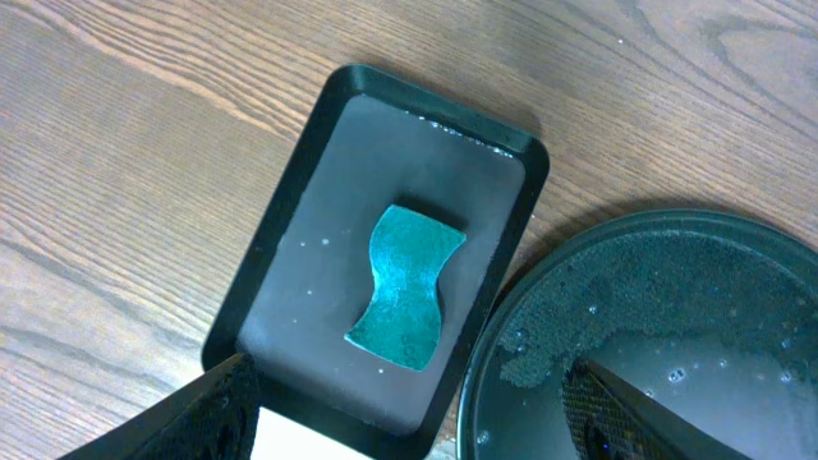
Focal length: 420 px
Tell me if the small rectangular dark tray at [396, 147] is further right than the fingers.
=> No
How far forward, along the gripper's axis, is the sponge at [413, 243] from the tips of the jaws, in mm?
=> 217
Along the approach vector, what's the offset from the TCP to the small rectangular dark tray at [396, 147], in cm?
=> 28.6
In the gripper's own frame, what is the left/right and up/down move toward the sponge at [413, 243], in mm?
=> right 2 / down 80
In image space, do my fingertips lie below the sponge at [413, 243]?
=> Yes
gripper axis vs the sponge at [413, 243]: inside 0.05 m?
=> No
